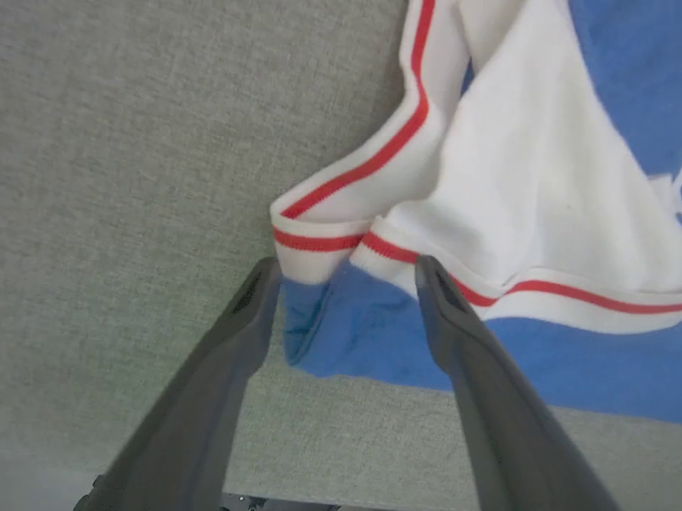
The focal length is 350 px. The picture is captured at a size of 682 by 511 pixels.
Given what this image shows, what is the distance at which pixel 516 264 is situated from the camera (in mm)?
119

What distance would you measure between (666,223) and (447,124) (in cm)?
8.9

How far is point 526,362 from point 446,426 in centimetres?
4.4

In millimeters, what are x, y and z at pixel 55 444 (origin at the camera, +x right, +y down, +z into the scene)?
(-99, 66, 115)

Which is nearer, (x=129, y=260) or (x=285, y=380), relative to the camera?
(x=129, y=260)

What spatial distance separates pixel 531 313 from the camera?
13.7cm

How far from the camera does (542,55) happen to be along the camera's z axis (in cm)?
10.9

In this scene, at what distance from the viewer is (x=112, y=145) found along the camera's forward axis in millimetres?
98

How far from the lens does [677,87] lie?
0.449ft

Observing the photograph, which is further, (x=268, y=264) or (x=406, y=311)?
(x=406, y=311)

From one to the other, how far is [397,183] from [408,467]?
12.0cm

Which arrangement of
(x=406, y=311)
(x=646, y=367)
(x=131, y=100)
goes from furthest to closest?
(x=646, y=367) → (x=406, y=311) → (x=131, y=100)

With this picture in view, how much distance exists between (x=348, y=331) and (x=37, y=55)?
127 mm

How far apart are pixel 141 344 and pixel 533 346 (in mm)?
151

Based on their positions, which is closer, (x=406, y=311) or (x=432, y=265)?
(x=432, y=265)

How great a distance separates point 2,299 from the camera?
0.329 ft

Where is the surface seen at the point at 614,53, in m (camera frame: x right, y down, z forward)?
(0.106, -0.078, 0.128)

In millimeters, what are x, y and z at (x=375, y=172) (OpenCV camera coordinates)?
(11, -27, 111)

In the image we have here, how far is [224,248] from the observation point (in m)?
0.110

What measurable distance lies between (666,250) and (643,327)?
32 mm

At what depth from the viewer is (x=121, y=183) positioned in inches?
3.94

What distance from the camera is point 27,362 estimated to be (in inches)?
4.17

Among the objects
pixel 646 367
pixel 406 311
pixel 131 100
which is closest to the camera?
pixel 131 100
